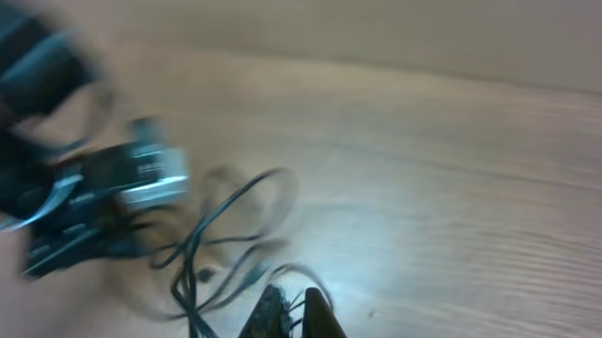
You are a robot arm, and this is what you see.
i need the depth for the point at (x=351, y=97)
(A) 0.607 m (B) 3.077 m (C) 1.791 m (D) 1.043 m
A
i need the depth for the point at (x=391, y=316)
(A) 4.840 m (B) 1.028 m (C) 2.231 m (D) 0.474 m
D
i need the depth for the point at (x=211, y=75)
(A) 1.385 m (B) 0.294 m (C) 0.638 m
C
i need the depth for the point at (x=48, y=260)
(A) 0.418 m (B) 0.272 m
B
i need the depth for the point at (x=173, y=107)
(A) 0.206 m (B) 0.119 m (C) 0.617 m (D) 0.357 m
C
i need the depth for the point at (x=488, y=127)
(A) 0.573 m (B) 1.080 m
A
